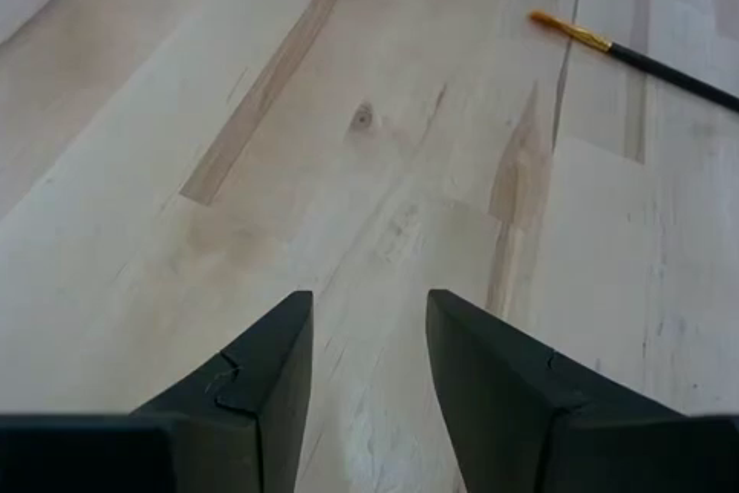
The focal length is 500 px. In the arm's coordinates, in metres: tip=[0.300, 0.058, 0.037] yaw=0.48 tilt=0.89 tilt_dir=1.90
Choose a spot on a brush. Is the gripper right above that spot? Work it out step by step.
Brush: at (669, 74)
Going straight down, the gripper lands at: (331, 367)
Gap right in the picture ≈ 0.183 m
Gap up in the picture ≈ 0.162 m
Picture right, in the arm's axes = (cos(yaw), sin(yaw)) = (cos(0.48), sin(0.48)) = (0.887, 0.462)
Picture up, in the arm's axes = (-sin(yaw), cos(yaw)) = (-0.462, 0.887)
Move = gap right × picture right + gap up × picture up = 0.183 × (0.887, 0.462) + 0.162 × (-0.462, 0.887) = (0.087, 0.228) m
Target = tip + move = (0.300, 0.058) + (0.087, 0.228) = (0.387, 0.286) m
Length of the move = √(0.087² + 0.228²) = 0.244 m
Lined up (within 0.02 m)? 0.244 ≥ 0.02, so no
